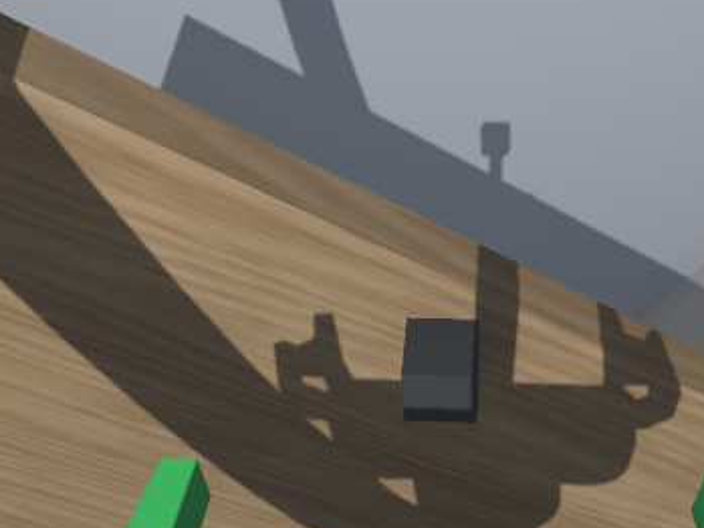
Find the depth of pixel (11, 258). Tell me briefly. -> Maybe 250 mm.
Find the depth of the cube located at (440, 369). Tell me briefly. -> Maybe 225 mm.
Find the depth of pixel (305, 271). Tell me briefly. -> Maybe 235 mm.
